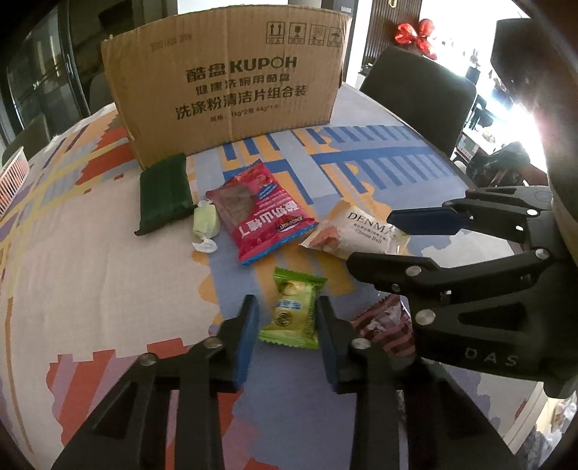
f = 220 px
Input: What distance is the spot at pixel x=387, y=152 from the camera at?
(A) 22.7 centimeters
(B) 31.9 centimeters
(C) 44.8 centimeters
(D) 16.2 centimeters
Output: A
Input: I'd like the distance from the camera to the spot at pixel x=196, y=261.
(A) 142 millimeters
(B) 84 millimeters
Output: A
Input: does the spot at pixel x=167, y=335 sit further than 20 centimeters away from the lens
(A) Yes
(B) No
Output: B
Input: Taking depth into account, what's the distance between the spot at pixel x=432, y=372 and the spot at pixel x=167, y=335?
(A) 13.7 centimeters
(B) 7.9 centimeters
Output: A
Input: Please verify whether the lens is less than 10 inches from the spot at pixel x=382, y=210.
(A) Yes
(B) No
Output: A
